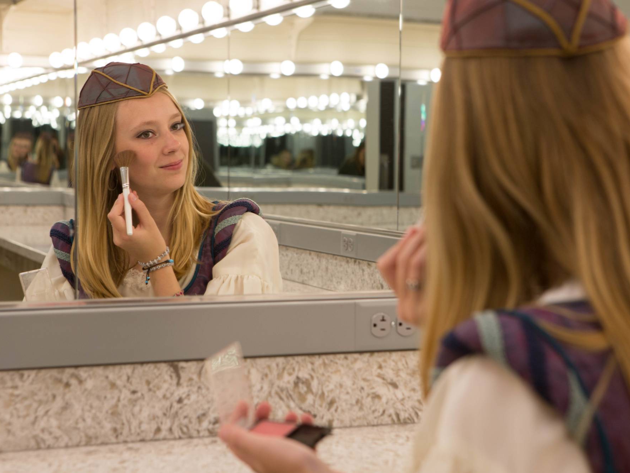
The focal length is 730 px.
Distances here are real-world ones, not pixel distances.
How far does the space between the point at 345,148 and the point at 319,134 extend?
0.52ft

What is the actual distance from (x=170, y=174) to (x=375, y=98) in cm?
108

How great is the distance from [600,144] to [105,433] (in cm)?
100

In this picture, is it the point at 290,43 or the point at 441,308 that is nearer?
the point at 441,308

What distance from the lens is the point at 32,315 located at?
1.25 m

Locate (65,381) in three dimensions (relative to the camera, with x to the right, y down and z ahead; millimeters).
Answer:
(-430, 250, 1268)

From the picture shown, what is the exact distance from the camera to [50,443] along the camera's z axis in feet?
4.14

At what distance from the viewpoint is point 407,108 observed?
2.30m

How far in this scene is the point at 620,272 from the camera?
0.57 m

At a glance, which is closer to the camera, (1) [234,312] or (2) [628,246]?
(2) [628,246]

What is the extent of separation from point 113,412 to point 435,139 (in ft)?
2.87

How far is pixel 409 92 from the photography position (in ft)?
7.47

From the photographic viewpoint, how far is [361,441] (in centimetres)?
132

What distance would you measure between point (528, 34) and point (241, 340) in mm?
867

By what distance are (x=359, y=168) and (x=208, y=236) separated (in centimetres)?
90

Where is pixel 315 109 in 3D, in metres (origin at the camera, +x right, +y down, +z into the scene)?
(0.00, -0.35, 1.99)

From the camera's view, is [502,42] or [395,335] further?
[395,335]

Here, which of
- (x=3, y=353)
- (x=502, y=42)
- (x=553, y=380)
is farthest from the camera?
(x=3, y=353)

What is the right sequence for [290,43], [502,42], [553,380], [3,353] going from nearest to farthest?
[553,380] < [502,42] < [3,353] < [290,43]

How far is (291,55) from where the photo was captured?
176cm

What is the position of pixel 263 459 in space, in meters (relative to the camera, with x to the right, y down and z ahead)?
(-0.05, 0.22, 0.72)

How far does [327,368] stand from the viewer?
54.2 inches

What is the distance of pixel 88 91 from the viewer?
1.33 meters
